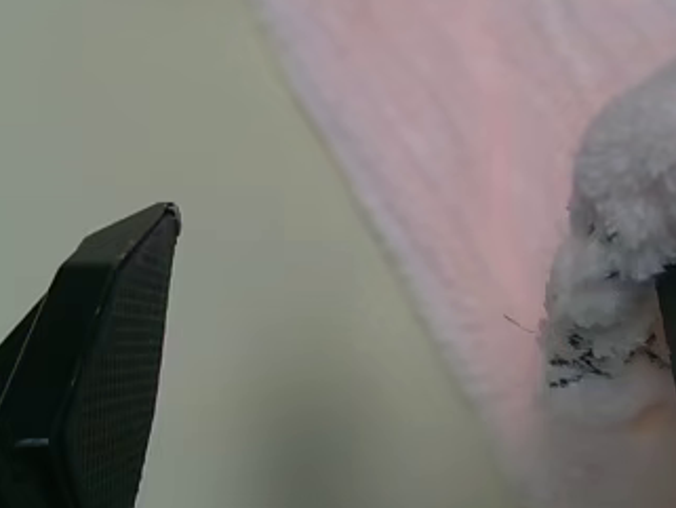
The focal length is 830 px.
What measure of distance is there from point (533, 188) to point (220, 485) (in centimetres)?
10.6

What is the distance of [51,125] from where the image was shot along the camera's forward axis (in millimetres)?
221

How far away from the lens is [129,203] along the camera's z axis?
0.709ft

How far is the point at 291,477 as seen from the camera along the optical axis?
0.205 metres

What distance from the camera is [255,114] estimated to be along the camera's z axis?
22.8cm

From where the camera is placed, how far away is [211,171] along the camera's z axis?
22.2 centimetres

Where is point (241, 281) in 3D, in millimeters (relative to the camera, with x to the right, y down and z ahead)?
(-25, 7, 214)

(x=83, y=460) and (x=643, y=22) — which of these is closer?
(x=83, y=460)

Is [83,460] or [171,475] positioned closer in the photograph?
[83,460]

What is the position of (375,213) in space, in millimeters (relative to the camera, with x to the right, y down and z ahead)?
(10, -11, 216)

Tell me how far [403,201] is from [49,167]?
0.094m

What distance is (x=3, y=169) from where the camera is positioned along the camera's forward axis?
0.217m

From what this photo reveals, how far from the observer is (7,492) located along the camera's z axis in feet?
0.278

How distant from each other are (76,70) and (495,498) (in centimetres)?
15.8

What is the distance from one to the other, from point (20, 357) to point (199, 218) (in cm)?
12.5

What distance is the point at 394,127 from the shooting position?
216 mm

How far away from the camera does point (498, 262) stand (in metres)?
0.209

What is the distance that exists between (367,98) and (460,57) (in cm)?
2.7

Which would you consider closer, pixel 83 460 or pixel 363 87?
pixel 83 460

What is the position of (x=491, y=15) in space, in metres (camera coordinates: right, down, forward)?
(0.042, -0.064, 0.220)

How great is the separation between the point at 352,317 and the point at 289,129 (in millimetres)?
55
